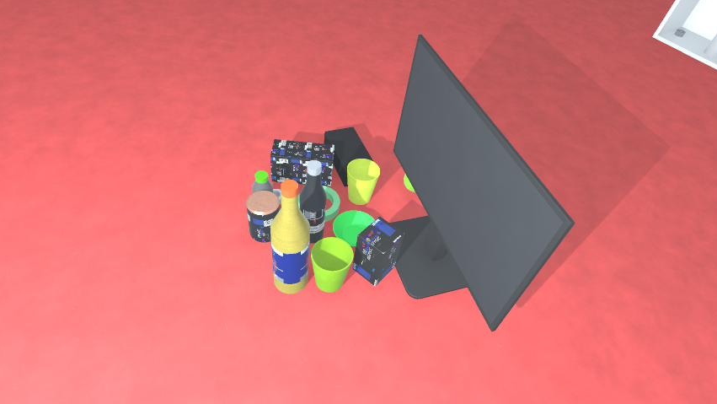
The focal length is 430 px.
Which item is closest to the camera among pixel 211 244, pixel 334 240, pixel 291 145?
pixel 334 240

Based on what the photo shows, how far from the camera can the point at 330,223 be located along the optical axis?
3.585 feet

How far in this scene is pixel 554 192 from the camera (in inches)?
49.64

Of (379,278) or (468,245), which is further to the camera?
(379,278)

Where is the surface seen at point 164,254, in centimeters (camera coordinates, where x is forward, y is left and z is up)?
(98.3, 43.9, -11.8)

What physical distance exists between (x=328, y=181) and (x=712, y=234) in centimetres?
109.5

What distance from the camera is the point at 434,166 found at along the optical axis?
0.926 metres

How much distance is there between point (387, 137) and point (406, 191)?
0.233m

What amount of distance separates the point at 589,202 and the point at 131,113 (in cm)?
137.5

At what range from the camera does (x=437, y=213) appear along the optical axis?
37.26 inches

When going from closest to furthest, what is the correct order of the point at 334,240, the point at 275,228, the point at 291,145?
1. the point at 275,228
2. the point at 334,240
3. the point at 291,145

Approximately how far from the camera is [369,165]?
1127mm

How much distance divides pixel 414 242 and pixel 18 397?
828mm

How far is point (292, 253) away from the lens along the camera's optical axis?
33.03 inches

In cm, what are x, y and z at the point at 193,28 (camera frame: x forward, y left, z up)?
(167.3, 63.9, 67.2)

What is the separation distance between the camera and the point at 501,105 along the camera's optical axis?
154.4 cm

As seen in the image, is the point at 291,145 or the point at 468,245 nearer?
the point at 468,245

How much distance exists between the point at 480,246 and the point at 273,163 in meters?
0.578

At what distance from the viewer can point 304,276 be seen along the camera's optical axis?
0.927 metres

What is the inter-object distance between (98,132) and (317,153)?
0.637 m

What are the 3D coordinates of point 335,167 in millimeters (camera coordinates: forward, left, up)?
(1222, 64, 98)

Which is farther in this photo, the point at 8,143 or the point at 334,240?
the point at 8,143

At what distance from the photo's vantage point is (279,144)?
1.131 m
